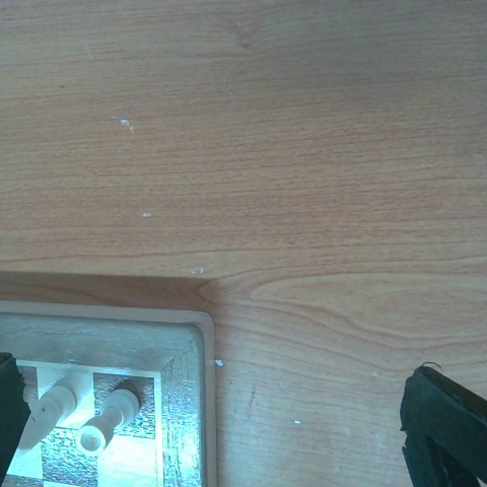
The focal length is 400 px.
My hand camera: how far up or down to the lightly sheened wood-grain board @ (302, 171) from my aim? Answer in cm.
Up 2.2 cm

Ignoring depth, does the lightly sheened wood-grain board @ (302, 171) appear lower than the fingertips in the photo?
No

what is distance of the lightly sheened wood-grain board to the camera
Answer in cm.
Approx. 18.3 cm

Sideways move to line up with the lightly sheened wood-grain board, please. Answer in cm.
Right 3.9 cm

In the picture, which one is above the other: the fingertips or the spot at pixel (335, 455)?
The fingertips

